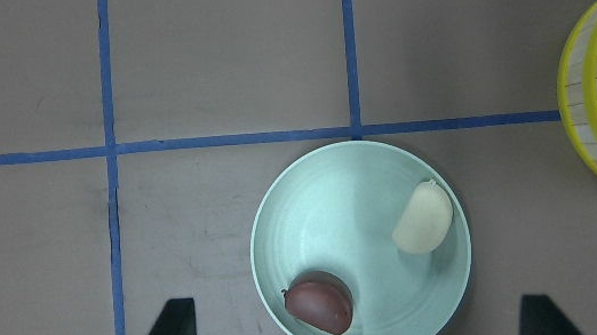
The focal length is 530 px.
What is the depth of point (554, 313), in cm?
13.3
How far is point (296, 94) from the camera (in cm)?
51.7
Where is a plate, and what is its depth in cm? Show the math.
Location: (328, 214)
Opposite edges: (251, 251), (470, 251)
Size in pixels = 470 - 251 = 219 px
Real size ≈ 20.0 cm
Depth = focal length * real size / size in pixels = 530 * 20.0 / 219 = 48.4 cm
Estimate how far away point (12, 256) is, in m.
0.522
